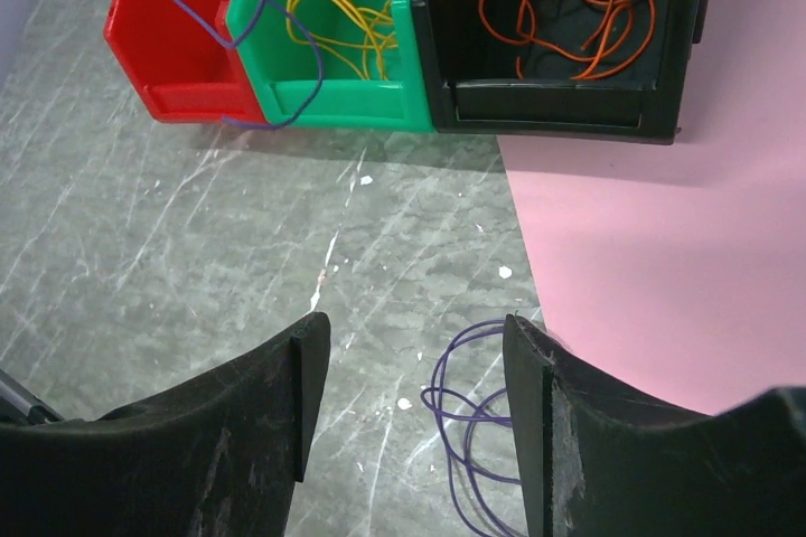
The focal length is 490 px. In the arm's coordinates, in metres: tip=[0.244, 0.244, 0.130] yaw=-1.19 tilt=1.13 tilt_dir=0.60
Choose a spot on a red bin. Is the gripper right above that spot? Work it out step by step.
Red bin: pixel (179, 97)
Going straight down, the gripper lands at: (517, 345)
Gap right in the picture ≈ -0.228 m
Gap up in the picture ≈ 0.176 m
Picture right, in the arm's axes = (cos(yaw), sin(yaw)) = (cos(-1.19), sin(-1.19)) = (0.372, -0.928)
Picture up, in the arm's axes = (-sin(yaw), cos(yaw)) = (0.928, 0.372)
Move = gap right × picture right + gap up × picture up = -0.228 × (0.372, -0.928) + 0.176 × (0.928, 0.372) = (0.079, 0.277) m
New position = tip + move = (0.244, 0.244) + (0.079, 0.277) = (0.323, 0.521) m
Distance to move = √(0.079² + 0.277²) = 0.288 m
Lined up (within 0.02 m)? 0.288 ≥ 0.02, so no
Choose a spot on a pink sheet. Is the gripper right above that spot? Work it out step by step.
Pink sheet: pixel (713, 243)
Going straight down, the gripper lands at: (517, 345)
Gap right in the picture ≈ 0.096 m
Gap up in the picture ≈ 0.046 m
Picture right, in the arm's axes = (cos(yaw), sin(yaw)) = (cos(-1.19), sin(-1.19)) = (0.372, -0.928)
Picture up, in the arm's axes = (-sin(yaw), cos(yaw)) = (0.928, 0.372)
Move = gap right × picture right + gap up × picture up = 0.096 × (0.372, -0.928) + 0.046 × (0.928, 0.372) = (0.078, -0.072) m
New position = tip + move = (0.244, 0.244) + (0.078, -0.072) = (0.322, 0.172) m
Distance to move = √(0.078² + (-0.072)²) = 0.106 m
Lined up (within 0.02 m)? 0.106 ≥ 0.02, so no
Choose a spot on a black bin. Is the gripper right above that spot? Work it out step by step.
Black bin: pixel (621, 106)
Going straight down, the gripper lands at: (517, 345)
Gap right in the picture ≈ 0.062 m
Gap up in the picture ≈ 0.102 m
Picture right, in the arm's axes = (cos(yaw), sin(yaw)) = (cos(-1.19), sin(-1.19)) = (0.372, -0.928)
Picture up, in the arm's axes = (-sin(yaw), cos(yaw)) = (0.928, 0.372)
Move = gap right × picture right + gap up × picture up = 0.062 × (0.372, -0.928) + 0.102 × (0.928, 0.372) = (0.118, -0.020) m
New position = tip + move = (0.244, 0.244) + (0.118, -0.020) = (0.362, 0.224) m
Distance to move = √(0.118² + (-0.020)²) = 0.120 m
Lined up (within 0.02 m)? 0.120 ≥ 0.02, so no
